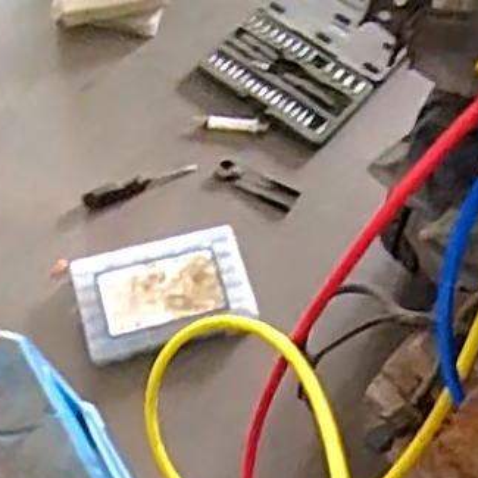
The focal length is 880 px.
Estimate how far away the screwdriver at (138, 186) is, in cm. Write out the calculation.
Edge pixels: (82, 204), (194, 164)
Physical span across the view: about 21.3 cm
Span in pixels = sqrt((194 - 82)^2 + (204 - 164)^2) = 119 px
Depth = focal length * physical span / span in pixels = 880 * 21.3 / 119 = 157.5 cm
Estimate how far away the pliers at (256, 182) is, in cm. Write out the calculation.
Edge pixels: (216, 166), (296, 202)
Physical span across the view: about 16.0 cm
Span in pixels = sqrt((296 - 216)^2 + (202 - 166)^2) = 88 px
Depth = focal length * physical span / span in pixels = 880 * 16.0 / 88 = 160.0 cm
